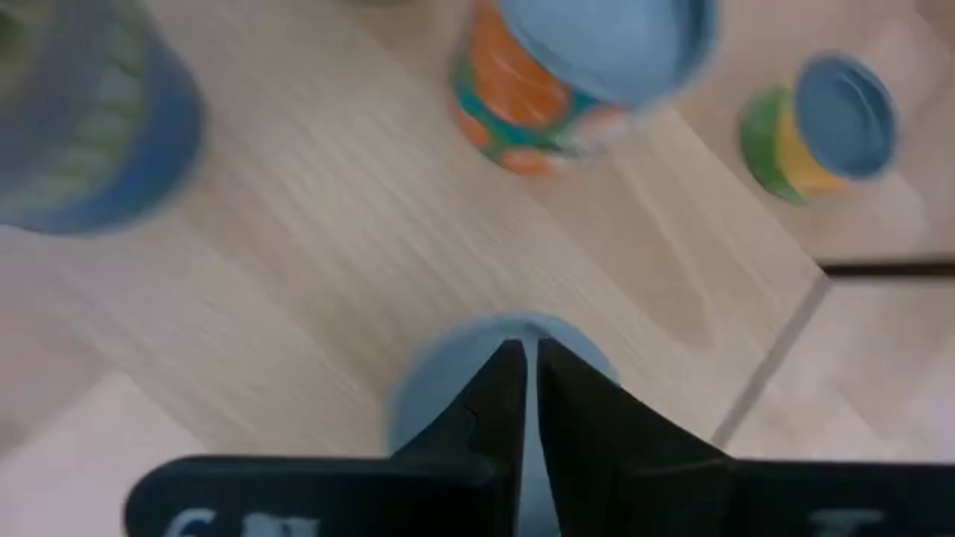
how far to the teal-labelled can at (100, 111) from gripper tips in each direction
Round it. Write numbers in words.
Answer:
Nine centimetres left, five centimetres up and one centimetre forward
